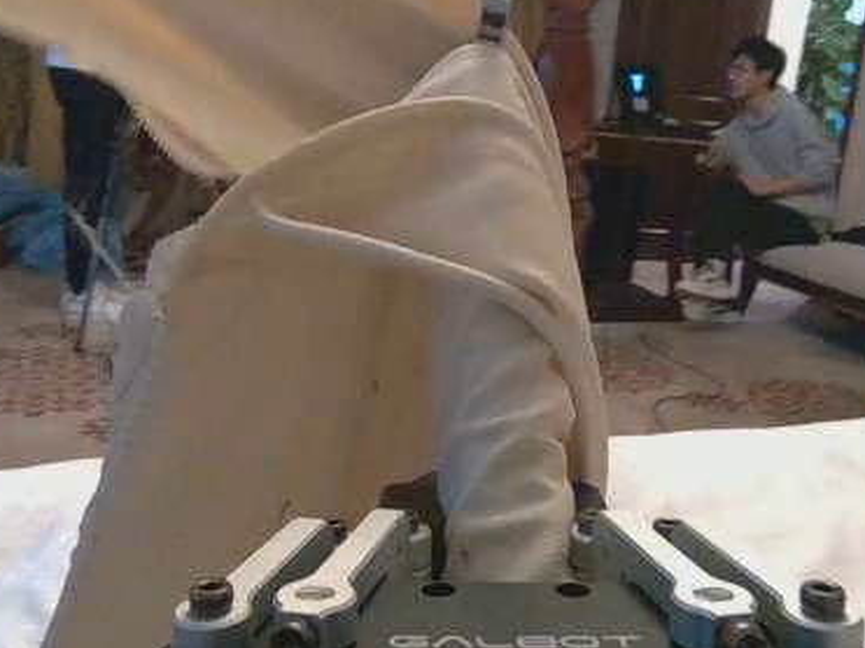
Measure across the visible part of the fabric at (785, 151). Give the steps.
True size ~ 50.4 cm
Opposite edges: (739, 113), (833, 190)
Apparent size = sqrt((833 - 739)**2 + (190 - 113)**2) = 122 px
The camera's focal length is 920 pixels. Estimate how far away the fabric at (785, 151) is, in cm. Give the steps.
Depth = focal length * true size / apparent size = 920 * 50.4 / 122 = 380.1 cm
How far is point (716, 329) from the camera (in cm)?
393.3
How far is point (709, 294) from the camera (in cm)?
407.8
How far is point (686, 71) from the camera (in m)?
5.077
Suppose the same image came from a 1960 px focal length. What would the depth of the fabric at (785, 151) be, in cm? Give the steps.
Depth = focal length * true size / apparent size = 1960 * 50.4 / 122 = 809.7 cm
